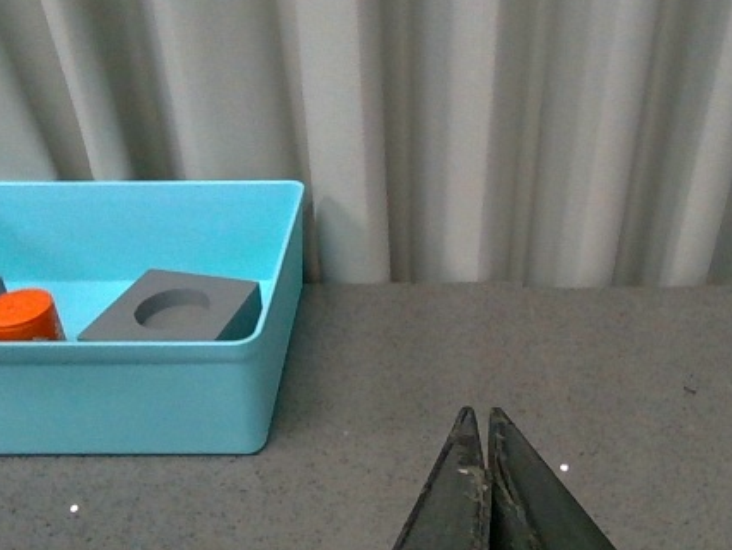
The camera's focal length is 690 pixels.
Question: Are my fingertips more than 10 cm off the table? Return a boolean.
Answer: True.

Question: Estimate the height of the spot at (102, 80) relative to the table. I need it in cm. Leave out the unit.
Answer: 19.1

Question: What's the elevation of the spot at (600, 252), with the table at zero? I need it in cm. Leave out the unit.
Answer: 3.2

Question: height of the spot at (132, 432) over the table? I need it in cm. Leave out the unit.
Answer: 2.5

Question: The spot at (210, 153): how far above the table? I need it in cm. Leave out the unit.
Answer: 12.4

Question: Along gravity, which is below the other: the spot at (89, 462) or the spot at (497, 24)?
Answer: spot at (89, 462)

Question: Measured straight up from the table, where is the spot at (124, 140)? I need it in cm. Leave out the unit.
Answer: 13.4

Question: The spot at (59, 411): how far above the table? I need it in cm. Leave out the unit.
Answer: 4.5

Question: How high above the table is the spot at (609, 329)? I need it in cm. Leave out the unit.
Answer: 0.0

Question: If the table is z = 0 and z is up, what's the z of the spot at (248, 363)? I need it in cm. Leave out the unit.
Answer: 8.4

